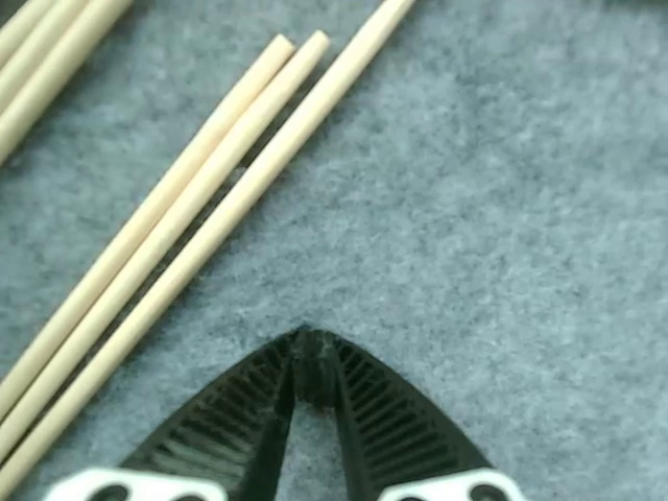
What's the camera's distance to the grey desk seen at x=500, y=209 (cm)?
10.9 cm, roughly.
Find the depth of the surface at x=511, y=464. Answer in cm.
It's roughly 11.9 cm from the lens.
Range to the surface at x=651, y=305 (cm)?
The depth is 11.1 cm.
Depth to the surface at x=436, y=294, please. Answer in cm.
It's roughly 11.3 cm from the lens.
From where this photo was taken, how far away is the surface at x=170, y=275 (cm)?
It's roughly 10.9 cm from the lens.
